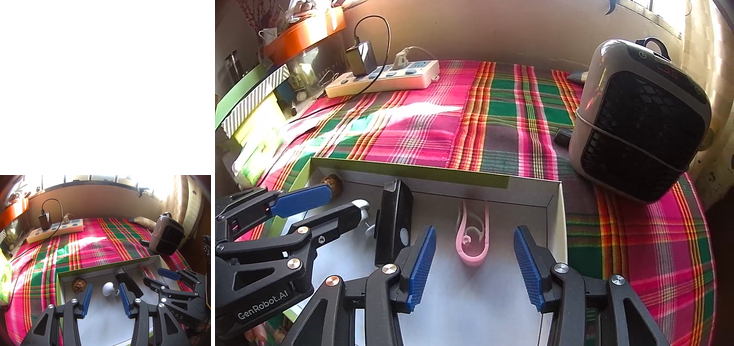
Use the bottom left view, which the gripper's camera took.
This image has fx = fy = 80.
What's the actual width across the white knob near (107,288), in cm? 2.3 centimetres or so.
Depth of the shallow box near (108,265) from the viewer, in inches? 5.8 inches.
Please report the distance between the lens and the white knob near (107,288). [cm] 12.9 centimetres, roughly.
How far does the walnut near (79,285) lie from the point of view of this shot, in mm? 125 millimetres.
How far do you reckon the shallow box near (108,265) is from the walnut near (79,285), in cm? About 6.3 centimetres.
